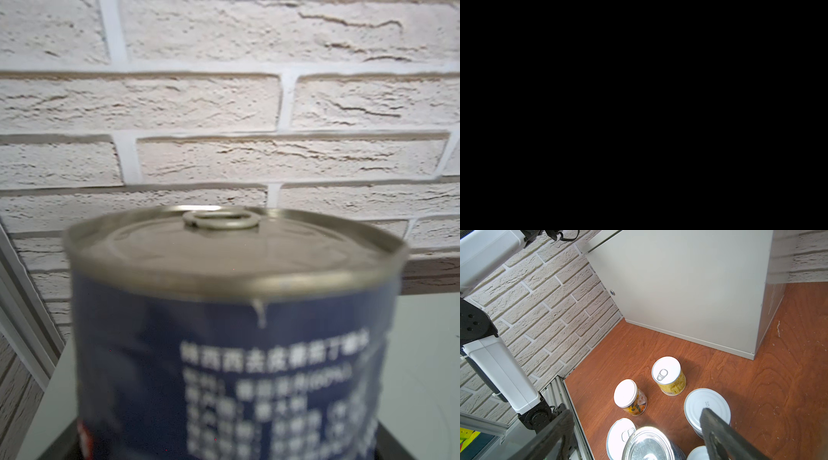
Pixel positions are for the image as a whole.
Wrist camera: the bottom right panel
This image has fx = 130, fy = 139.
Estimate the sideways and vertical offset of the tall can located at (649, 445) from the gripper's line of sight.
right by 22 millimetres, then down by 137 millimetres
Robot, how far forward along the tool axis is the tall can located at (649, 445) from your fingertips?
51 millimetres
